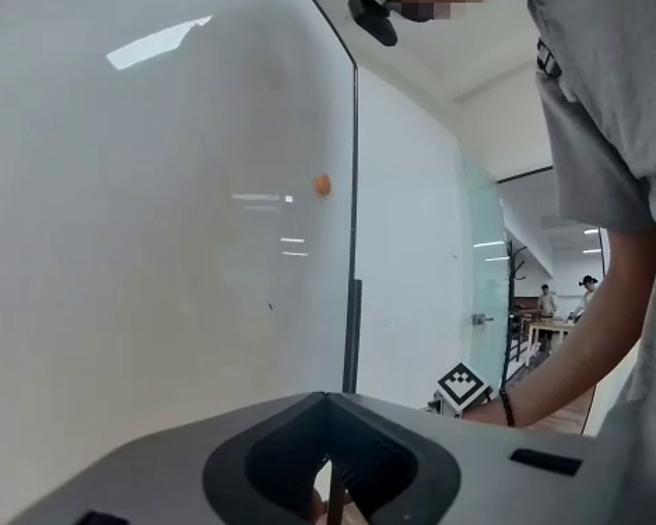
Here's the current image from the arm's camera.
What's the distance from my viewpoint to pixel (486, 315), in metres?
1.394

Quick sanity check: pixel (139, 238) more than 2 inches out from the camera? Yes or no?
Yes

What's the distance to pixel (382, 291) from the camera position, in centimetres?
90.8

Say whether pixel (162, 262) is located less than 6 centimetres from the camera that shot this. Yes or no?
No

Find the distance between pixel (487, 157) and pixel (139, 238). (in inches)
111.5

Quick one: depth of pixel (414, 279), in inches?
40.3

